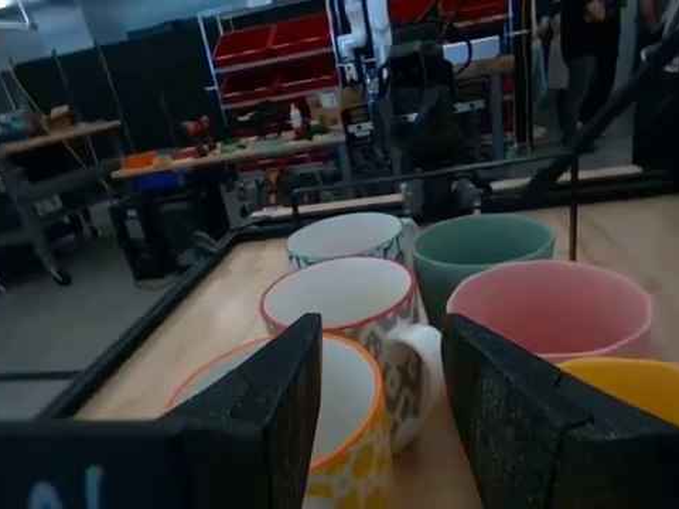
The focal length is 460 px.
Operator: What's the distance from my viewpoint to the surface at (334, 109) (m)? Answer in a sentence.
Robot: The surface at (334, 109) appears at a camera distance of 2.87 m.
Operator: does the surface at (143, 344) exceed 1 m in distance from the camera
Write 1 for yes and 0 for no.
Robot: 0
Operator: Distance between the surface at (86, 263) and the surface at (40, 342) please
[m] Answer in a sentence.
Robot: The surface at (86, 263) and the surface at (40, 342) sit about 1.20 m from each other.
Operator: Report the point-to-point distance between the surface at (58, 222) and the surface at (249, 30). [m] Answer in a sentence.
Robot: The actual distance between the surface at (58, 222) and the surface at (249, 30) is close to 2.11 m.
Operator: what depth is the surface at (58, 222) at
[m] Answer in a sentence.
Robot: The surface at (58, 222) has a depth from the camera of 3.64 m.
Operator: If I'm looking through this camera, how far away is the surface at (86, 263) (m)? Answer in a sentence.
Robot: The camera is separated from the surface at (86, 263) by 3.58 m.
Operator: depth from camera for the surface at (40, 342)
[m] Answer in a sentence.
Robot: As far as I can tell, the surface at (40, 342) is 2.50 m from the camera.
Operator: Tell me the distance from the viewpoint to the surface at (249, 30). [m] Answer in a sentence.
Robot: In this image, the depth of the surface at (249, 30) is roughly 3.21 m.
